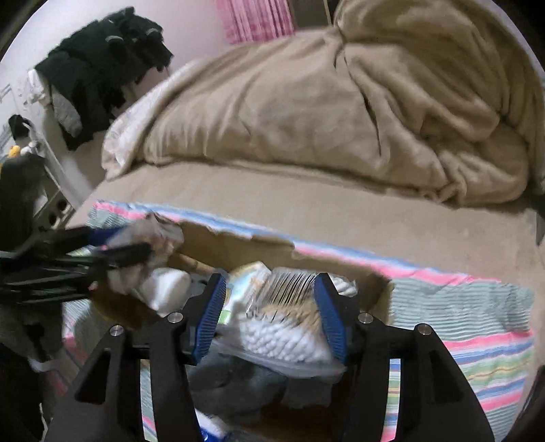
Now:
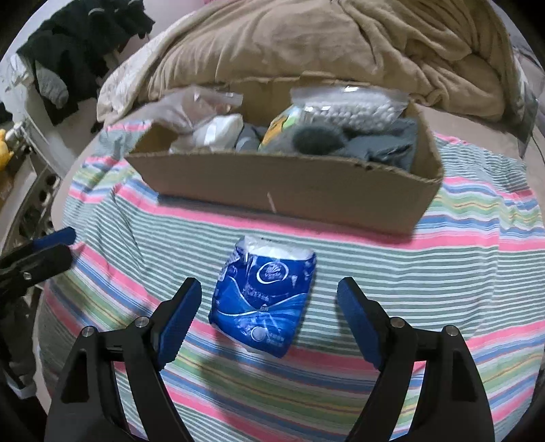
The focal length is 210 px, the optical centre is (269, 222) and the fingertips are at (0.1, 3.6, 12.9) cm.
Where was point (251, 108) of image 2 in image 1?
[207, 252]
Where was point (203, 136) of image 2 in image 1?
[152, 293]
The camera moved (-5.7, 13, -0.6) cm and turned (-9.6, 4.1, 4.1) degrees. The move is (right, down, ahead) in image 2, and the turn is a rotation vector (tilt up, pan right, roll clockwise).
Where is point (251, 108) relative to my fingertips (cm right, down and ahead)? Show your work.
Match in image 1: (207, 252)
Lens distortion: too large to triangulate
Depth by eye ≈ 21.4 cm
Right of the camera ≈ -2.1 cm
Down from the camera ≈ -13.0 cm
Offset = (right, down, depth) − fingertips = (-2.1, -13.0, 21.4) − (0.1, 3.6, 12.9) = (-2.2, -16.6, 8.5) cm
Would the fingertips close on that exact spot? no
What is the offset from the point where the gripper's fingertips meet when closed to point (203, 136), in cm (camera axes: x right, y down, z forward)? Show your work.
Match in image 1: (152, 293)
Lens distortion: too large to triangulate
Depth by eye ≈ 17.3 cm
Right of the camera ≈ -6.0 cm
Down from the camera ≈ -7.9 cm
Offset = (right, down, depth) − fingertips = (-6.0, -7.9, 17.3) − (0.1, 3.6, 12.9) = (-6.1, -11.5, 4.4) cm
Would the fingertips close on that exact spot? no
